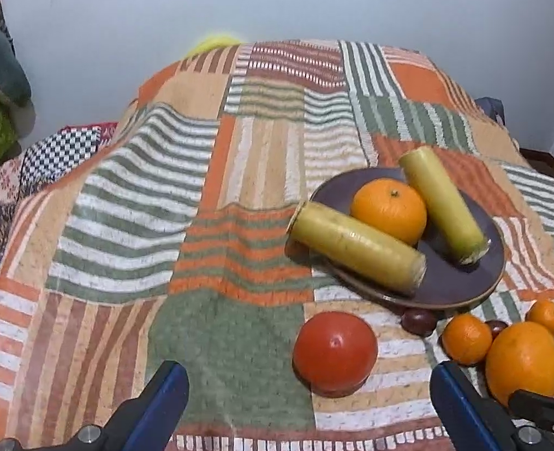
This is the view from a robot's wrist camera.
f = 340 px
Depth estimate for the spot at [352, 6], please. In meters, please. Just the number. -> 1.152
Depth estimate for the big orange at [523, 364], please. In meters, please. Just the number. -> 0.151
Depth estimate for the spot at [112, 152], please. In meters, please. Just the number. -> 0.334
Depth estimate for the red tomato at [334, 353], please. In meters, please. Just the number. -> 0.175
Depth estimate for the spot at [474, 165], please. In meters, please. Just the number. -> 0.409
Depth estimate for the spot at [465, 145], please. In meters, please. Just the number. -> 0.489
